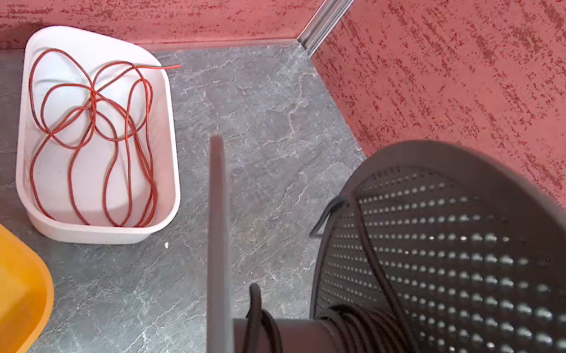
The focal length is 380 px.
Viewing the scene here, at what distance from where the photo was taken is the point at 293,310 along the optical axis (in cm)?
50.6

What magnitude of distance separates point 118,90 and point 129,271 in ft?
0.762

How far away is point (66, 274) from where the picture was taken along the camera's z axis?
1.187ft

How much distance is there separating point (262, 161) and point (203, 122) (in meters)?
0.108

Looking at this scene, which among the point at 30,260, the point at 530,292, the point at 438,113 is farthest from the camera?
the point at 438,113

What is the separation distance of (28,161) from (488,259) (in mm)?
431

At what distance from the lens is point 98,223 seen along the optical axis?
1.325 feet

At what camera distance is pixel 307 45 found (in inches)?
33.50

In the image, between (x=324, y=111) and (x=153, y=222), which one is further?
(x=324, y=111)

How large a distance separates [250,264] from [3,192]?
30.4 centimetres

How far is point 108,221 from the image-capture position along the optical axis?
41.2 cm

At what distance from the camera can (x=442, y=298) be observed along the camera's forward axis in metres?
0.104

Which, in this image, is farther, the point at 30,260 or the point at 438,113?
the point at 438,113

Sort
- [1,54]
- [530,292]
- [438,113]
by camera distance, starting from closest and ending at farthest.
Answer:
[530,292], [1,54], [438,113]

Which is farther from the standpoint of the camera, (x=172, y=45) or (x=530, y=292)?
(x=172, y=45)

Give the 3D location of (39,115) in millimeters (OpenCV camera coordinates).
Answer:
(-279, -67, 403)

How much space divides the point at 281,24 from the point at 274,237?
16.86 inches

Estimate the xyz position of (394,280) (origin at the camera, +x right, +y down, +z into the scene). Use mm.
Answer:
(34, 32, 127)

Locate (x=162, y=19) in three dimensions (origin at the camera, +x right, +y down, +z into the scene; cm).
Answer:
(-18.8, -22.2, 58.5)

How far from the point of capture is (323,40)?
2.830 ft

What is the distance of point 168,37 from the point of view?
24.58 inches

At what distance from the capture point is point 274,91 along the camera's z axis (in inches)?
27.68

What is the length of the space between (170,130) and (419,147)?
375mm
